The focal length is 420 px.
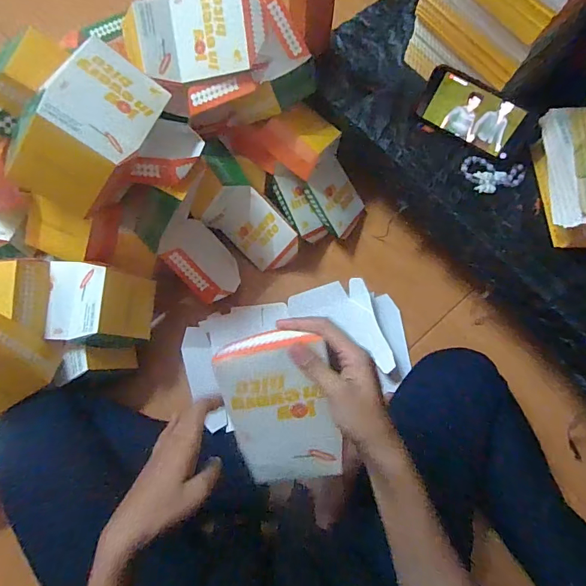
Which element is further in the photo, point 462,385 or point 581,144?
point 462,385

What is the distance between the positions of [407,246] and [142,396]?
506 millimetres

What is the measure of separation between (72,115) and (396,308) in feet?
1.74

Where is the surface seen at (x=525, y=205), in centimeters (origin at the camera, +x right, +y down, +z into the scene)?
(33.2, -12.5, 59.9)

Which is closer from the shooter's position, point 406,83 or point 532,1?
point 532,1

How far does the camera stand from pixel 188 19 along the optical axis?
55.5 cm

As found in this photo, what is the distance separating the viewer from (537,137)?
60.9 cm

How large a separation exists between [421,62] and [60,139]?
1.749 ft

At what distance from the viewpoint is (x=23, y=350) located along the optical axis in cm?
51.9

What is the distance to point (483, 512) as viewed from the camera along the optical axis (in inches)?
24.16

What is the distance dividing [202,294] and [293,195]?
0.22 meters

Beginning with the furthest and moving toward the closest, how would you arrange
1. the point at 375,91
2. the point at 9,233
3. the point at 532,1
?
1. the point at 375,91
2. the point at 9,233
3. the point at 532,1

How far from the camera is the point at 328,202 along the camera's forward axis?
0.69 metres

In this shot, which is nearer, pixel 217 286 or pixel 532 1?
pixel 532 1

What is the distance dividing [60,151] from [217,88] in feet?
0.76

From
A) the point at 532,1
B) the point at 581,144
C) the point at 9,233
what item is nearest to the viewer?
the point at 532,1

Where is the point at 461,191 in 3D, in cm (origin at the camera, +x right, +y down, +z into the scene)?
(24.4, -14.7, 60.7)

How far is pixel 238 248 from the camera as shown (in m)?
0.73

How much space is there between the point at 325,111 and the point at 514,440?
0.56 meters

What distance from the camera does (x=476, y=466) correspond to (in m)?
0.61

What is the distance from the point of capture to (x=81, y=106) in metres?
0.46

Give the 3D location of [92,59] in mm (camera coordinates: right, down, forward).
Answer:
(-234, -274, 489)

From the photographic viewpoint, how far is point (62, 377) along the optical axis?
561 millimetres
